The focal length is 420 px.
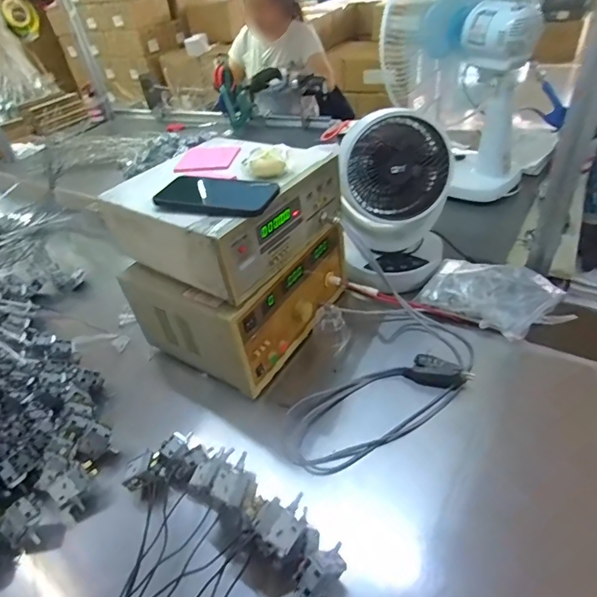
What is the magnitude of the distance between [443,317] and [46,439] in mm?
658

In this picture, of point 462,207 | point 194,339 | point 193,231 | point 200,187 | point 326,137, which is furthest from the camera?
point 326,137

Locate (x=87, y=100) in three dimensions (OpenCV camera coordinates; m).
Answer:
(-1.043, -0.978, 2.048)

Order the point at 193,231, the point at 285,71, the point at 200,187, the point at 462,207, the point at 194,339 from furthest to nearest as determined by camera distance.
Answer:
the point at 285,71, the point at 462,207, the point at 194,339, the point at 200,187, the point at 193,231

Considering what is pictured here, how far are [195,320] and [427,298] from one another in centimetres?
41.2

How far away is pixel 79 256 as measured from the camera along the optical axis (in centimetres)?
121.6

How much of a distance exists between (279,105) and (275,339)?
1265 millimetres

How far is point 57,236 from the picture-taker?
1.176 metres

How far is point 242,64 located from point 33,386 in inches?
65.50

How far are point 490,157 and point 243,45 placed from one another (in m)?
1.254

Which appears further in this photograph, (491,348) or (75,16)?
(75,16)

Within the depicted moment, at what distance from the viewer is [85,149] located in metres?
1.721

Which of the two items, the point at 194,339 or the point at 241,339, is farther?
the point at 194,339

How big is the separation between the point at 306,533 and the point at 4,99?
2.641m

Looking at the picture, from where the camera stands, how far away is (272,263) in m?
0.610

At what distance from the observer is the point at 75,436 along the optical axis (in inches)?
24.26

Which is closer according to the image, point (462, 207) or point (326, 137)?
point (462, 207)

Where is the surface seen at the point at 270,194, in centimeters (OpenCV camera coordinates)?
(-3.7, -13.4, 54.3)

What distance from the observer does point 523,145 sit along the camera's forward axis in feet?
4.234

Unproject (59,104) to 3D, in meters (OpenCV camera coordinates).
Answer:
(-1.176, -0.953, 2.032)

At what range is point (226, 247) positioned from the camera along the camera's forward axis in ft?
1.708

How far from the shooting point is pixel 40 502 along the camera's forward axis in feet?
1.825

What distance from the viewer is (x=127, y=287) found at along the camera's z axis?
68.7 cm
